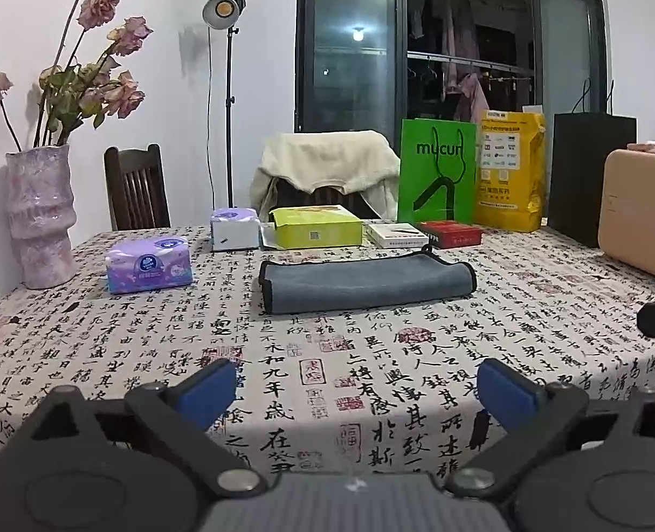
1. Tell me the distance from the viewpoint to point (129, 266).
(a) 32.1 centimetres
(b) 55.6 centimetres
b
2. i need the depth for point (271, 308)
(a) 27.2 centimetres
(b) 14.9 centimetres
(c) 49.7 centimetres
c
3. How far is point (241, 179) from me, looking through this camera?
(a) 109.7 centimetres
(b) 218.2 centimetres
b
